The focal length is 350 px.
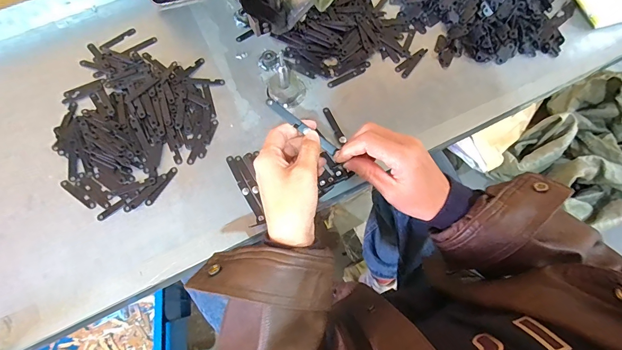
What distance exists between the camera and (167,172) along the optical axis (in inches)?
16.13

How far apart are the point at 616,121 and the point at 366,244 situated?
3.256 ft

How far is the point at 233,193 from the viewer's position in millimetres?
402

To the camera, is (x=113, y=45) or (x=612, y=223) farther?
(x=612, y=223)

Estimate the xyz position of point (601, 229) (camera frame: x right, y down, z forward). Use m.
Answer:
(0.924, 0.173, 1.117)

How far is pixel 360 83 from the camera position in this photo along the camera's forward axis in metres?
0.450

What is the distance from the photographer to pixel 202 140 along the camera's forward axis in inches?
16.68

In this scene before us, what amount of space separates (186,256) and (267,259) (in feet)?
0.483

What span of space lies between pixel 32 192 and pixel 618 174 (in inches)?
56.86

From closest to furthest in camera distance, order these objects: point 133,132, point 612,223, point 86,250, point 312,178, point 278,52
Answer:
1. point 312,178
2. point 86,250
3. point 133,132
4. point 278,52
5. point 612,223

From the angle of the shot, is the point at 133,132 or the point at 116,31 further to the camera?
the point at 116,31

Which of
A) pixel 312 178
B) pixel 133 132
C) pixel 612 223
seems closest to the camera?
pixel 312 178

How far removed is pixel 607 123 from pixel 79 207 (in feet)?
4.968

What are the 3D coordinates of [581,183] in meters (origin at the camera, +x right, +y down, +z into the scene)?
(0.911, 0.029, 1.181)

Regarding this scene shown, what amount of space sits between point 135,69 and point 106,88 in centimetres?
4.3

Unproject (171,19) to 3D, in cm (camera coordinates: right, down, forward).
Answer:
(-19.5, -21.8, 49.1)

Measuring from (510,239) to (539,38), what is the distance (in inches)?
12.77

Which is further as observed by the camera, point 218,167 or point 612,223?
point 612,223

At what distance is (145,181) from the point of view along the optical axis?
0.404 meters

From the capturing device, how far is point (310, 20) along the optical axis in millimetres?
475

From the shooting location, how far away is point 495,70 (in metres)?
0.459

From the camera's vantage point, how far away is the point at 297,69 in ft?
1.500

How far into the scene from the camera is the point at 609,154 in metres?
1.142
